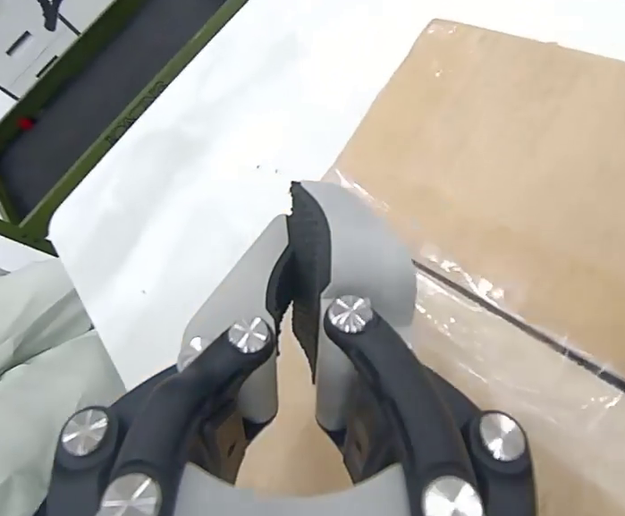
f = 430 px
Comparing the surface at (23, 314) with the surface at (495, 461), the nearer to the camera is the surface at (495, 461).
Measured from the camera, the closer of the surface at (200, 205) and the surface at (29, 403) is the surface at (200, 205).
Between the surface at (143, 338) and the surface at (38, 268), the greater distance from the camera belongs to the surface at (38, 268).
The camera sees the surface at (549, 156) at a depth of 0.17 meters.
The surface at (495, 461) lies at a distance from the surface at (549, 156) of about 0.14 meters.
